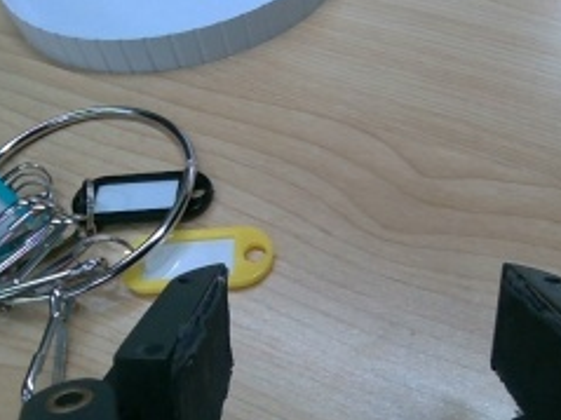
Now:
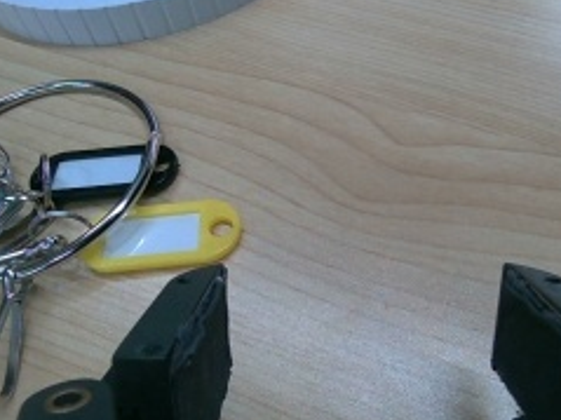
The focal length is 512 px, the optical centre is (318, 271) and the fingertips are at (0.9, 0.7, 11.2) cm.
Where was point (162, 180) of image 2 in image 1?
[198, 206]
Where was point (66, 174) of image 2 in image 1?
[107, 198]
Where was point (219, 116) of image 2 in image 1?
[251, 144]
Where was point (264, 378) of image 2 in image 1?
[295, 399]
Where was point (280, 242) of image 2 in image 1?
[311, 269]
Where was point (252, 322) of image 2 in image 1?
[285, 346]
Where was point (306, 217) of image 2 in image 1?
[335, 245]
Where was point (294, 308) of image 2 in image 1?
[324, 333]
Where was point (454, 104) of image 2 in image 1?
[476, 138]
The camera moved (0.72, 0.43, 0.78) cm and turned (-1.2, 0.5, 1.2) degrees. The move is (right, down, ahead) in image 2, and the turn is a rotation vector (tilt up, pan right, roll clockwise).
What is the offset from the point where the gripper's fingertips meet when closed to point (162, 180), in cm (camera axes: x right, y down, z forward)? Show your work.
Same point in image 1: (198, 206)
Lens distortion: small
Corrected for the turn = (198, 206) rotated by (1.2, -0.5, -1.2) degrees = (191, 198)
Shift in x = 191 - 162 = 29 px
Pixels from centre = 191 - 318 = -127 px
Depth = (focal length × move right - pixels from centre × move ahead) / shift = (512 × 0.72 - (-127) × 0.78) / 29 = (368.64 - (-99.06)) / 29 = 467.7 / 29 = 16.1 cm
Right of the camera = (x - centre x) × depth / focal length = (162 - 318) × 16.1 / 512 = -4.9 cm
Down from the camera = (y - centre y) × depth / focal length = (180 - 271) × 16.1 / 512 = -2.9 cm
From the fingertips = (right, down, depth) - fingertips = (-4.9, -2.9, 16.1) - (0.9, 0.7, 11.2) = (-5.8, -3.6, 4.9) cm
Between the fingers? no
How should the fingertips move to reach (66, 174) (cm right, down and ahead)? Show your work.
Same point in image 1: (107, 198)
Lens distortion: small
Corrected for the turn = (107, 198) rotated by (1.2, -0.5, -1.2) degrees = (99, 191)
Shift in x = 99 - 66 = 33 px
Pixels from centre = 99 - 318 = -219 px
Depth = (focal length × move right - pixels from centre × move ahead) / shift = (512 × 0.72 - (-219) × 0.78) / 33 = (368.64 - (-170.82)) / 33 = 539.46 / 33 = 16.3 cm
Right of the camera = (x - centre x) × depth / focal length = (66 - 318) × 16.3 / 512 = -8.0 cm
Down from the camera = (y - centre y) × depth / focal length = (174 - 271) × 16.3 / 512 = -3.1 cm
From the fingertips = (right, down, depth) - fingertips = (-8.0, -3.1, 16.3) - (0.9, 0.7, 11.2) = (-8.9, -3.8, 5.1) cm
Between the fingers? no
